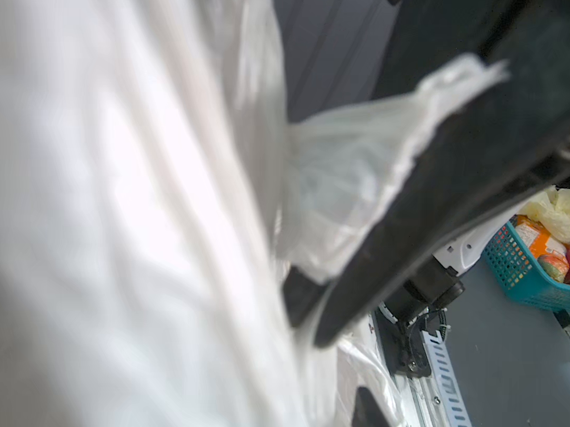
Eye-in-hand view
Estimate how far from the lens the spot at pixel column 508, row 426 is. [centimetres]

Estimated at 49.9 cm.

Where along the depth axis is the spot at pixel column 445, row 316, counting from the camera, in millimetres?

Approximately 601 mm.

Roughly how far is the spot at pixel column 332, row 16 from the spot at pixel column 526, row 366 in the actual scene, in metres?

Somewhere around 0.647 m.

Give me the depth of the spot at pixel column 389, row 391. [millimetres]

Approximately 451 mm.

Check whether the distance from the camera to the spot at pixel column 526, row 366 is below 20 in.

No.

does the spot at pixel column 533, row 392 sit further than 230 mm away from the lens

Yes.

